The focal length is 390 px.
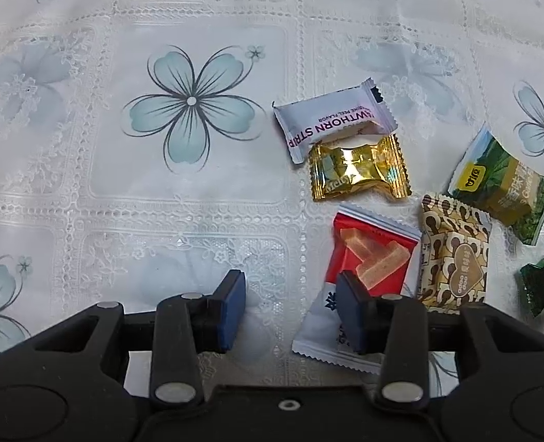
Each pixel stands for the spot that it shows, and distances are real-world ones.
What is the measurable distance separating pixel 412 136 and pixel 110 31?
0.204 m

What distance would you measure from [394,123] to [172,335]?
0.169 meters

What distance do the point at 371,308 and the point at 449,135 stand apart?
154 mm

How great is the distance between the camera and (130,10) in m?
0.220

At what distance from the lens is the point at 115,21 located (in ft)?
0.714

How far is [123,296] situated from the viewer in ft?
0.610

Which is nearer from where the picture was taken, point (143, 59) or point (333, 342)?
point (333, 342)

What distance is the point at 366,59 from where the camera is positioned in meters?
0.222

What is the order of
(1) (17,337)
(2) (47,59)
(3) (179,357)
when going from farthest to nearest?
(2) (47,59) > (1) (17,337) > (3) (179,357)

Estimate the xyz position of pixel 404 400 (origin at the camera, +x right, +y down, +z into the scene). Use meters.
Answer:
(0.023, 0.032, 0.059)

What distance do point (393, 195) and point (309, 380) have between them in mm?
105

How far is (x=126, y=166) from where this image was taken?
0.200m

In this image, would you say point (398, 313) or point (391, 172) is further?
point (391, 172)

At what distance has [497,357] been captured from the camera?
6.6 cm

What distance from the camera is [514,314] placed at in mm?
195

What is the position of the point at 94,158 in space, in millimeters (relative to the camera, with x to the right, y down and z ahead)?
(-100, -33, 199)

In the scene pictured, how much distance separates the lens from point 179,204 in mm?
198

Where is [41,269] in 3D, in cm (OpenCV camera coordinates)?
(-12.7, 2.9, 18.5)

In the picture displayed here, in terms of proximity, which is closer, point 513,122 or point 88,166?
point 88,166

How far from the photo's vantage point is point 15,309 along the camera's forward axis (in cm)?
17.9

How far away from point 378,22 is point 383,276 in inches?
6.62

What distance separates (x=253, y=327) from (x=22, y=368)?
0.441 feet

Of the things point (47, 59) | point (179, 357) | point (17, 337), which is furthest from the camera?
point (47, 59)
